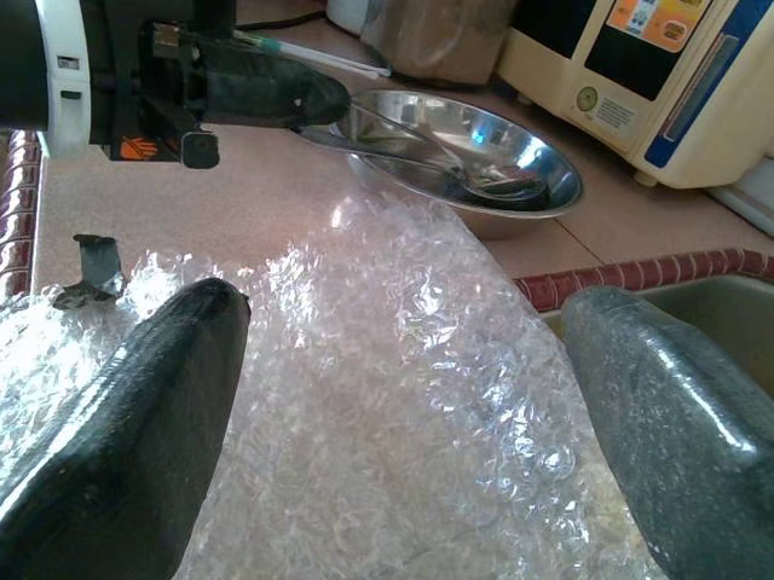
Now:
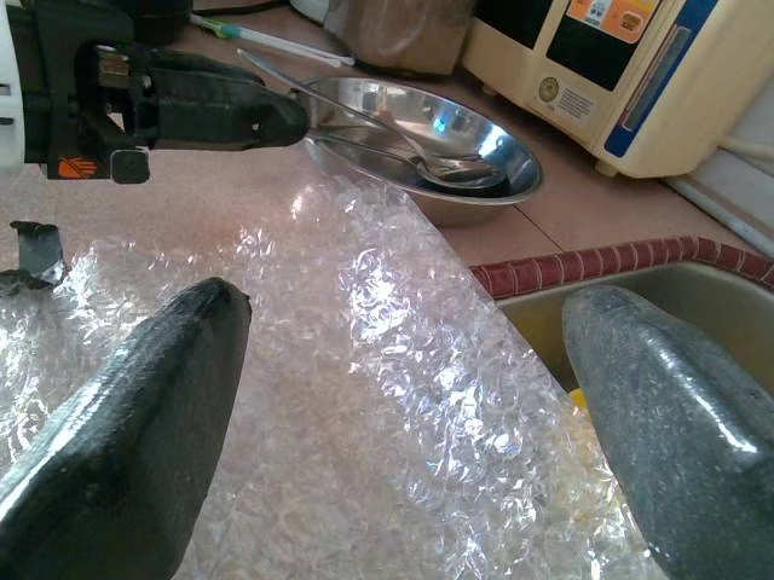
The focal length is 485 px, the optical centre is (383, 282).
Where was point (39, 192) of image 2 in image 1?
[98, 206]
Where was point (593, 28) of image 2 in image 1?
[634, 37]
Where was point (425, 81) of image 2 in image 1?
[460, 91]
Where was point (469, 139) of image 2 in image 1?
[508, 151]
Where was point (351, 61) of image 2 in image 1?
[387, 72]
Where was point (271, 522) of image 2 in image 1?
[328, 538]
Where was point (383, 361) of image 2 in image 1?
[432, 377]
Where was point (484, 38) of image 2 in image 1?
[520, 48]
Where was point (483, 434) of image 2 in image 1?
[533, 452]
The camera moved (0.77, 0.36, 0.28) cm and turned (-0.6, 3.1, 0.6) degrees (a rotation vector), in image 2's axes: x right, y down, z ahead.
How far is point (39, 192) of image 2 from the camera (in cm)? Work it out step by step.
Same point in image 1: (98, 206)
Lens distortion: small
With the camera's turn undone = (98, 206) rotated by (0.6, -3.1, -0.6) degrees = (60, 201)
Parallax in x = 60 - 39 = 21 px
Pixels from centre = 60 - 383 = -323 px
Depth = (focal length × move right - pixels from centre × move ahead) / parallax = (485 × 0.77 - (-323) × 0.28) / 21 = (373.45 - (-90.44)) / 21 = 463.89 / 21 = 22.1 cm
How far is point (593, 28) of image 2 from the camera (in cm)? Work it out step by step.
Same point in image 1: (634, 37)
Lens distortion: small
With the camera's turn undone = (634, 37) rotated by (0.6, -3.1, -0.6) degrees = (600, 35)
Parallax in x = 600 - 593 = 7 px, too small to triangulate
Depth ≈ 36.1 cm
